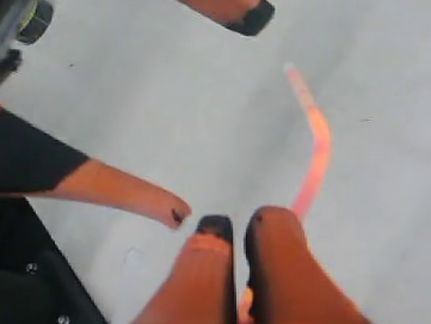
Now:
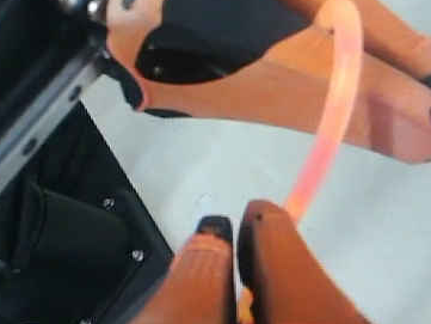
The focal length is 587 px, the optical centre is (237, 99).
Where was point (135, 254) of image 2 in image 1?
[61, 320]
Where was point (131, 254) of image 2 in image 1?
[57, 320]
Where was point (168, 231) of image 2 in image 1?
[96, 291]
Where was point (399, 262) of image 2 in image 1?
hidden
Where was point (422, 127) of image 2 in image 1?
moved
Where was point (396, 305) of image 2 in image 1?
out of view
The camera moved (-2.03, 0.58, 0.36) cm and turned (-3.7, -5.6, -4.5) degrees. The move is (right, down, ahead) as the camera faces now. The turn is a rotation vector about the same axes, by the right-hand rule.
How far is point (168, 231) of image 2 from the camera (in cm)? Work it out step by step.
Same point in image 1: (96, 291)
Lens distortion: small
With the camera's turn undone = (96, 291) rotated by (3.7, 5.6, 4.5) degrees = (145, 238)
Shift in x = 145 − 168 = -23 px
Pixels from centre = 145 − 237 = -92 px
Depth = (focal length × move right − pixels from centre × move ahead) / shift = (587 × (-2.03) − (-92) × 0.36) / (-23) = (-1191.61 − (-33.12)) / (-23) = -1158.49 / (-23) = 50.4 cm
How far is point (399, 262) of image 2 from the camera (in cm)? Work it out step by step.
Same point in image 1: hidden, so can't triangulate
Depth ≈ 35.5 cm
